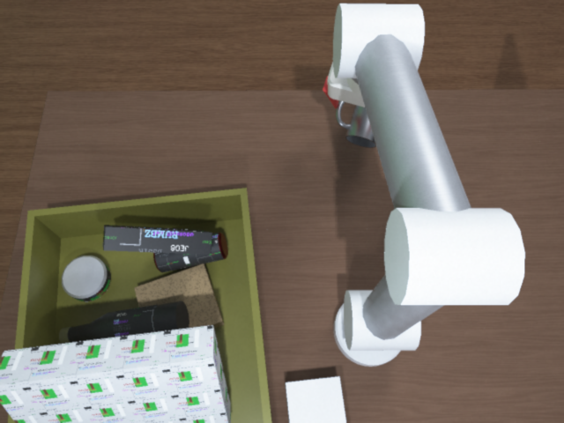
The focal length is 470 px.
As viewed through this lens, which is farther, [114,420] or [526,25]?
[526,25]

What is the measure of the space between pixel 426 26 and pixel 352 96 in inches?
57.03

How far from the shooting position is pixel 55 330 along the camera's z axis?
0.886m

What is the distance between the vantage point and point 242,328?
2.939 feet

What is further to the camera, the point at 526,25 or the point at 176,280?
the point at 526,25

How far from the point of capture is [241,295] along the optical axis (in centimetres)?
92.1

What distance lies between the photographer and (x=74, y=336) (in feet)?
2.762

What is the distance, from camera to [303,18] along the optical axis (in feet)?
6.694

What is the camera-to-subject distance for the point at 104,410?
669 millimetres

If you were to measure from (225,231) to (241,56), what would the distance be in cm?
119.3

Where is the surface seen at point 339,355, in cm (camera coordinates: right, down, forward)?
(10.8, 27.1, 88.2)

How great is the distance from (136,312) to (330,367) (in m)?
0.366

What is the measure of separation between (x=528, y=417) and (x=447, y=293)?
567 mm

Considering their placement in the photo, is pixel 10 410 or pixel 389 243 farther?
pixel 10 410

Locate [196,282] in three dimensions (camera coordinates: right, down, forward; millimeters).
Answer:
(-163, 135, 891)

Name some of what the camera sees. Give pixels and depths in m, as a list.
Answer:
- bottle (130, 322): 0.811 m
- box (156, 240): 0.756 m

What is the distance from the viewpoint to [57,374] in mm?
619

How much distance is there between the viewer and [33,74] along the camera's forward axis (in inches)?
74.57
